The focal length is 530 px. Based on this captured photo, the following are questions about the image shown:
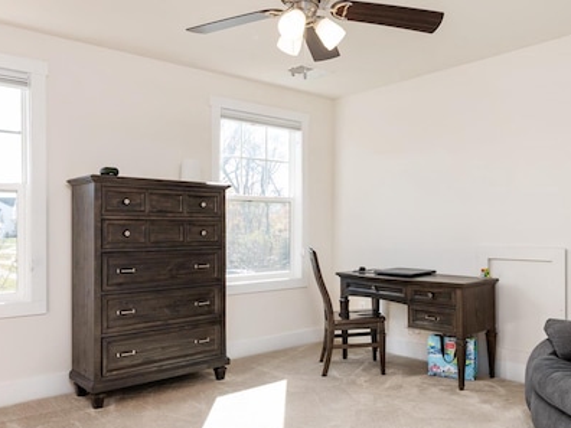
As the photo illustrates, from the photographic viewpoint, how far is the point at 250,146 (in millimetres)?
4996

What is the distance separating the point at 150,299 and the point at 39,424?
99cm

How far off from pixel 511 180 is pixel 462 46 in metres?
1.07

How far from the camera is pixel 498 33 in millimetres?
3620

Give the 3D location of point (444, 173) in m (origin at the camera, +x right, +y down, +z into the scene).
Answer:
(1.36, -0.34, 4.46)

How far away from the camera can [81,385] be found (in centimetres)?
362

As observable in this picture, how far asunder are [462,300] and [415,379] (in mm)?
738

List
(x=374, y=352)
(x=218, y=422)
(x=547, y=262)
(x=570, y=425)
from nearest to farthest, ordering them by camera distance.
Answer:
(x=570, y=425)
(x=218, y=422)
(x=547, y=262)
(x=374, y=352)

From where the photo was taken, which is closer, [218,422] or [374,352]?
[218,422]

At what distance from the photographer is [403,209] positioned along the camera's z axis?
189 inches

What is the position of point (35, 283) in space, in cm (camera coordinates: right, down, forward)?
(-169, 48, 375)

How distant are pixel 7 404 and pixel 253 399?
1.60 m

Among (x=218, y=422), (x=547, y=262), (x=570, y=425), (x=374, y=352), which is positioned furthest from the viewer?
(x=374, y=352)

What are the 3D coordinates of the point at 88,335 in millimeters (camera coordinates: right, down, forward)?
(-1283, 800, 3569)

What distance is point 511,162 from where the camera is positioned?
3.99 meters

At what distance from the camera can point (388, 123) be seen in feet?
16.2

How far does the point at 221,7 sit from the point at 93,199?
1448 millimetres

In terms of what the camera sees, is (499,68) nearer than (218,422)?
No

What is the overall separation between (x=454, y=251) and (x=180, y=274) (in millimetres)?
2233

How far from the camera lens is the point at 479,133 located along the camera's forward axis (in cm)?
421

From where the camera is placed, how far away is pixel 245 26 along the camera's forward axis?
11.6 feet

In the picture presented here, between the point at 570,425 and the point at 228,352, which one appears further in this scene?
the point at 228,352

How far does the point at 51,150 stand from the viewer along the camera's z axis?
385 centimetres
